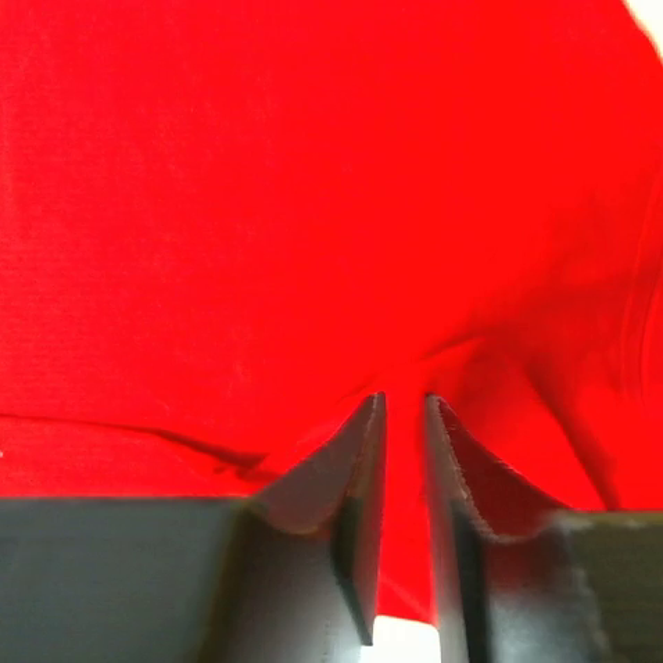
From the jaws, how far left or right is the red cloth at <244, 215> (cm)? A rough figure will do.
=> 7 cm to the left, approximately.
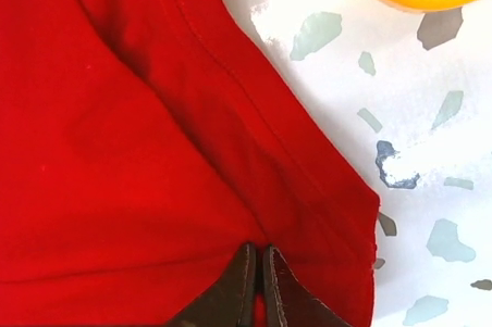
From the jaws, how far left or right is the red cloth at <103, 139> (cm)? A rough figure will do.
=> 6 cm to the left, approximately.
